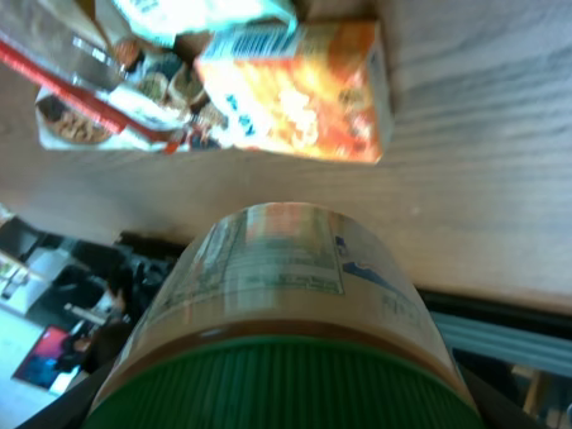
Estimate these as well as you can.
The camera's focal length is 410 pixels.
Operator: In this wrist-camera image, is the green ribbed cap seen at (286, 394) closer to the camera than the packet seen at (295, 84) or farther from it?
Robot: Closer
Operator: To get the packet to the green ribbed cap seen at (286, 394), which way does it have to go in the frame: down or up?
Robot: Down
